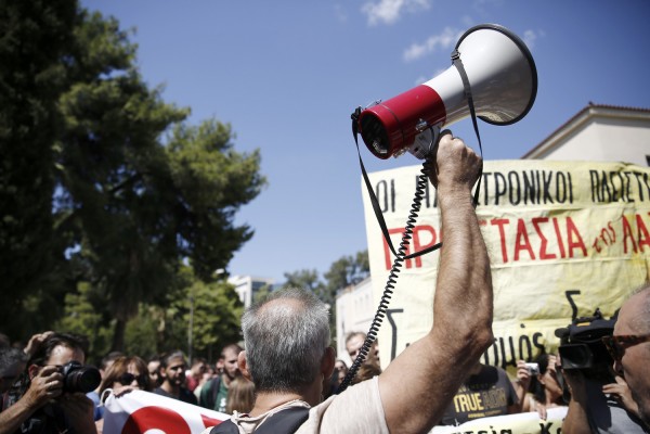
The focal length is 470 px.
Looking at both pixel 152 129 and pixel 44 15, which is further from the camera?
pixel 152 129

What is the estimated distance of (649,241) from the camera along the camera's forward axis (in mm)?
4652

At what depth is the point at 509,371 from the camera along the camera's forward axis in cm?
408

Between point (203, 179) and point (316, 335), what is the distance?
17.2 metres

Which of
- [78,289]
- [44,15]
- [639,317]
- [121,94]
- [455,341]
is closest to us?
[455,341]

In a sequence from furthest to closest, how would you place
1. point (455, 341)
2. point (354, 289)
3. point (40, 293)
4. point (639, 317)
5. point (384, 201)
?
point (354, 289), point (40, 293), point (384, 201), point (639, 317), point (455, 341)

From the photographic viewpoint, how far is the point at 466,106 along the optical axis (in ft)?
4.71

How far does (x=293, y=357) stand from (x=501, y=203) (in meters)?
3.67

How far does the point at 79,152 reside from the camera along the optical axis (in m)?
15.2

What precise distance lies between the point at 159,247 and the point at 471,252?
742 inches

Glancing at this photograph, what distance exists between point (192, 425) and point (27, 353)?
4.48 ft

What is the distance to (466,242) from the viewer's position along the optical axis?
1.13m

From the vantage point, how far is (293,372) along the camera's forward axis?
1.33 m

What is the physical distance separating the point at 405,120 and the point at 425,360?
652 millimetres

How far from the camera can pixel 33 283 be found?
10.2 meters

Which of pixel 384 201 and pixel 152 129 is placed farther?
pixel 152 129

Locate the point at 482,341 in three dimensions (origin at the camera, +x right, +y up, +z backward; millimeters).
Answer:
(355, -280, -1054)

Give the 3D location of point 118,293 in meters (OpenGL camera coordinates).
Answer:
(-7.74, -2.86, -17.53)

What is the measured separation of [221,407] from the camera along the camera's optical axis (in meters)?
5.75

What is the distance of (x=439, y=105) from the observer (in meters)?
1.37

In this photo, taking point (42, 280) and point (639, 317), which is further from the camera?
point (42, 280)

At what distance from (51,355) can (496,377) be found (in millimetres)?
3219

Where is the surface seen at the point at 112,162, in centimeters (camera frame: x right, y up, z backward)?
(-750, 193, -1647)
